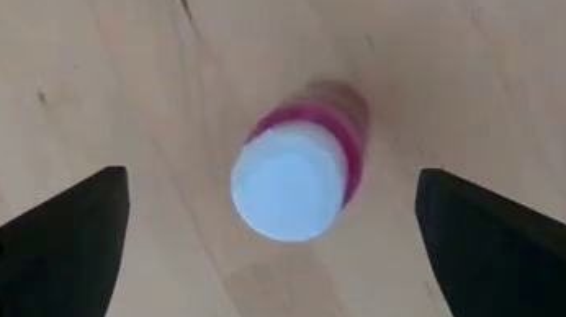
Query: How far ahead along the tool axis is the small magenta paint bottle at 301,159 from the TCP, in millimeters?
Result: approximately 15 mm
